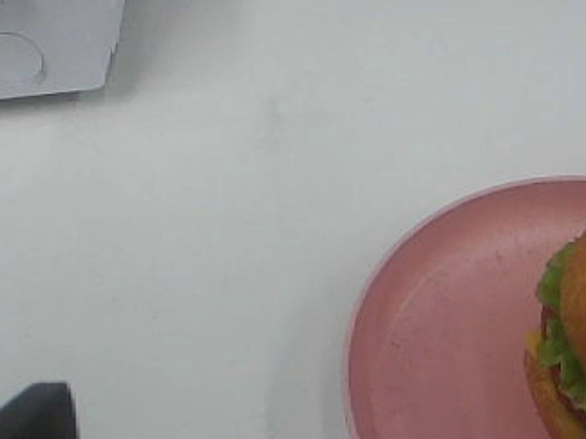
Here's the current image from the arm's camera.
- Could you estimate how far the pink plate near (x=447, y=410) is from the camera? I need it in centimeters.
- 37.8 centimetres
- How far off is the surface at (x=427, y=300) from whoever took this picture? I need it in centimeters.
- 41.1 centimetres
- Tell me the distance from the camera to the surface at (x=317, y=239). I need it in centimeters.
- 46.0 centimetres
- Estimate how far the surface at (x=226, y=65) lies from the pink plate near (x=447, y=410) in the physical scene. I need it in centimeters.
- 27.3 centimetres
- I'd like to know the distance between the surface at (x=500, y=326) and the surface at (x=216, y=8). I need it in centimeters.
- 31.0 centimetres
